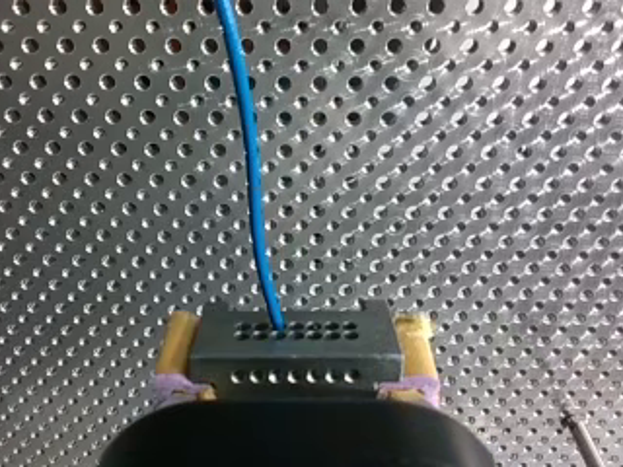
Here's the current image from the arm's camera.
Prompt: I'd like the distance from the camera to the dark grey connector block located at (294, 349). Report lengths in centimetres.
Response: 11.3 centimetres

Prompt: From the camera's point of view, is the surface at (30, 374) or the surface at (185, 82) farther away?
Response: The surface at (30, 374)

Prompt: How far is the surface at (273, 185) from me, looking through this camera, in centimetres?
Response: 36.3 centimetres

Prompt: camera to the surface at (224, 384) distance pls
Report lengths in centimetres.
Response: 11.3 centimetres

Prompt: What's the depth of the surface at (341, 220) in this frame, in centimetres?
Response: 37.4 centimetres

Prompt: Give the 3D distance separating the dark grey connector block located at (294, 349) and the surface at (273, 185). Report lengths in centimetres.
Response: 25.7 centimetres

